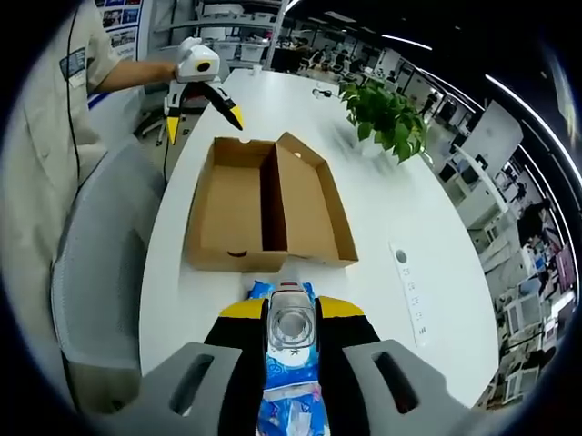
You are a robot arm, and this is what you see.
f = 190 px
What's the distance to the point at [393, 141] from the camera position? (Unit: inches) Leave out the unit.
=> 21.3
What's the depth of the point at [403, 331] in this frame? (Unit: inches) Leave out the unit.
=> 12.6
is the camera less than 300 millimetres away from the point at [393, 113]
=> no
